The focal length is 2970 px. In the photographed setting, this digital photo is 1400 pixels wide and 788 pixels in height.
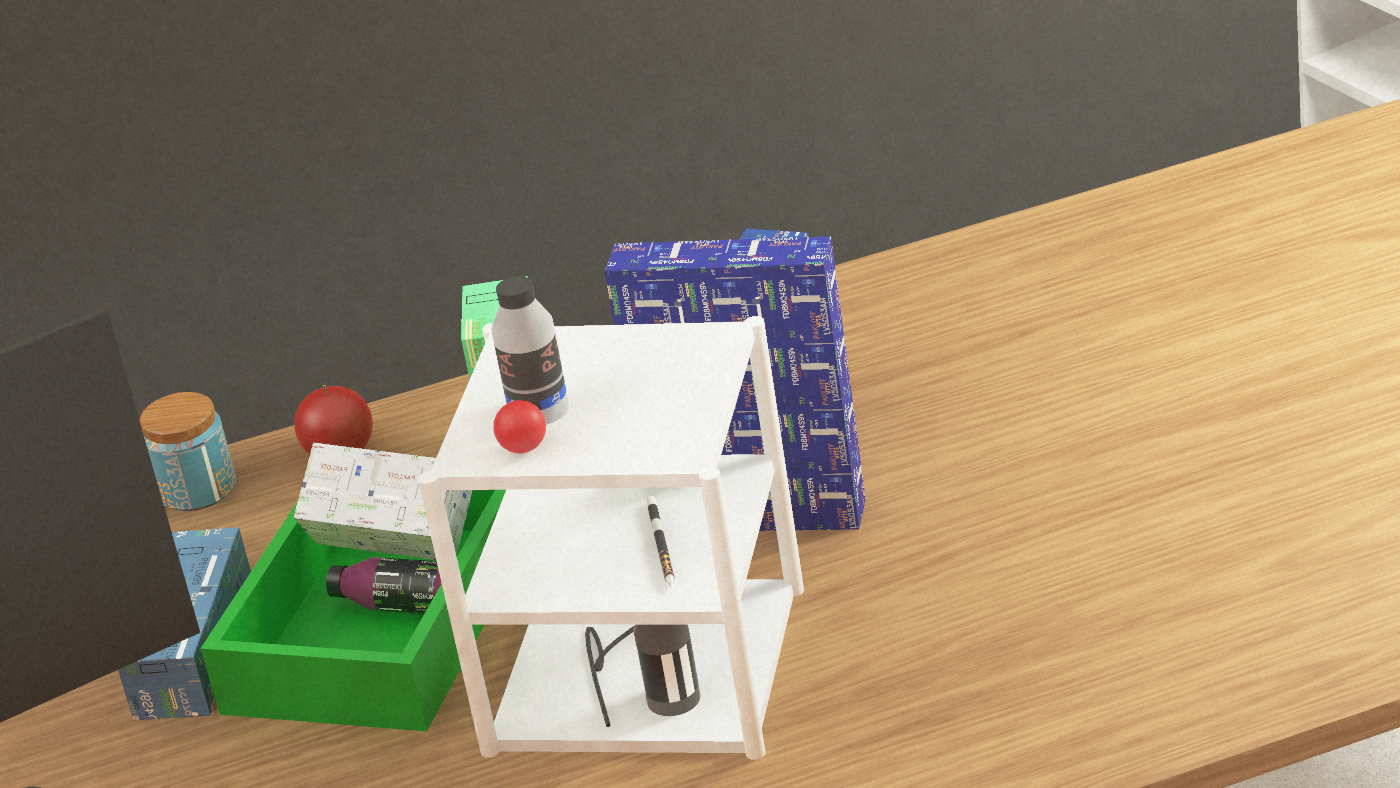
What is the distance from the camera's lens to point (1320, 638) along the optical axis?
252.6 centimetres

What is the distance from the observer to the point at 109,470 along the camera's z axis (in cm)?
239.7

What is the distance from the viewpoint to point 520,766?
8.303 feet

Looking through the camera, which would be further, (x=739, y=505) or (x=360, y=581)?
(x=360, y=581)

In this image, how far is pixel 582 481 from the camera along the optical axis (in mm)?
2374

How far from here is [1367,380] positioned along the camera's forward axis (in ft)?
9.318

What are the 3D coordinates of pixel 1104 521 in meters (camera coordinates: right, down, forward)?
(0.369, 0.116, 2.709)

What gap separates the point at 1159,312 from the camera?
2.992 metres

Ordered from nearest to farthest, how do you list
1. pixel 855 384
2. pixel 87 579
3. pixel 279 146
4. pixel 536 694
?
pixel 87 579 < pixel 536 694 < pixel 855 384 < pixel 279 146

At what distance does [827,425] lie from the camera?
2.691m

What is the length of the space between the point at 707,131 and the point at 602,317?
0.252 meters

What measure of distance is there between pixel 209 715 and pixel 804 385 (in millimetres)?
607

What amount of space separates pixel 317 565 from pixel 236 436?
59.0 cm

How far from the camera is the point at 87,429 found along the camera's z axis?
7.779 feet

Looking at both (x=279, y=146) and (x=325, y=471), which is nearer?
(x=325, y=471)

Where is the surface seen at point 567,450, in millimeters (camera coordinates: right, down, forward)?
(-107, 46, 2404)

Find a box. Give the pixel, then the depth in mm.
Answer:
(372, 501), 2677 mm

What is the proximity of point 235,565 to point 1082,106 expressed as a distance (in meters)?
1.262
